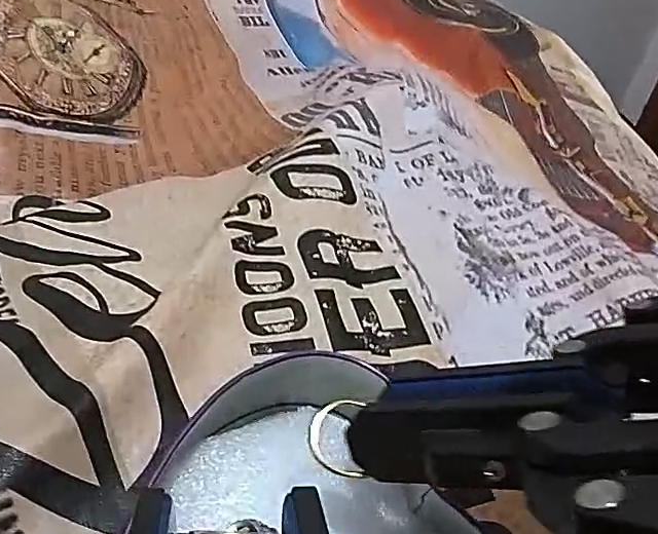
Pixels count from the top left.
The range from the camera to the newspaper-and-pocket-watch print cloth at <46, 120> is 37.2 cm.
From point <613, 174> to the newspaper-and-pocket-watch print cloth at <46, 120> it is 43.1 cm.
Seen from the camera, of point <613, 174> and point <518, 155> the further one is point <613, 174>.
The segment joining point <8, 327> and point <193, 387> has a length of 6.6 cm.
